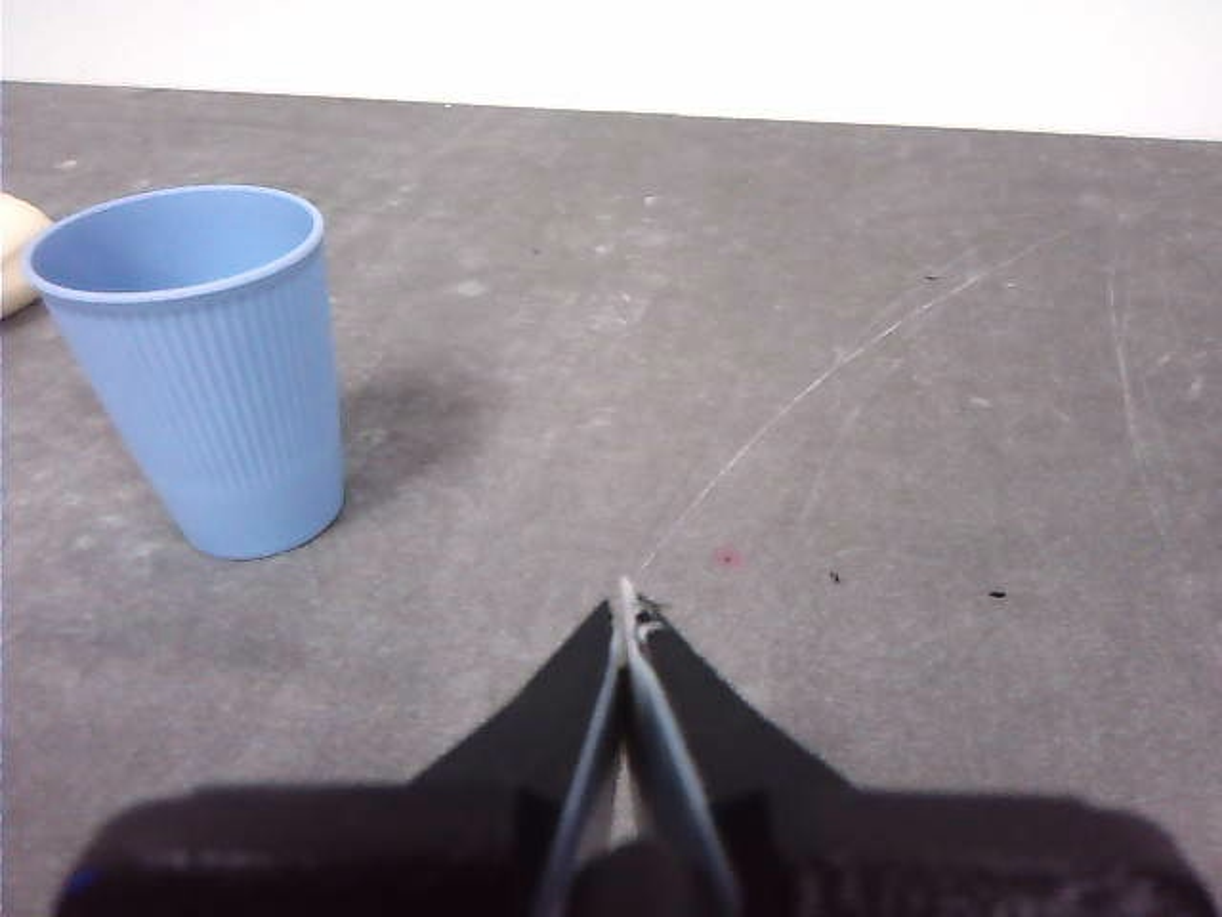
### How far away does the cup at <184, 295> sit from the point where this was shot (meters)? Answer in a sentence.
The camera sees the cup at <184, 295> at a depth of 0.229 m.

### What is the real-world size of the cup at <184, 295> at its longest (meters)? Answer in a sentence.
The longest measurement of the cup at <184, 295> is around 0.118 m.

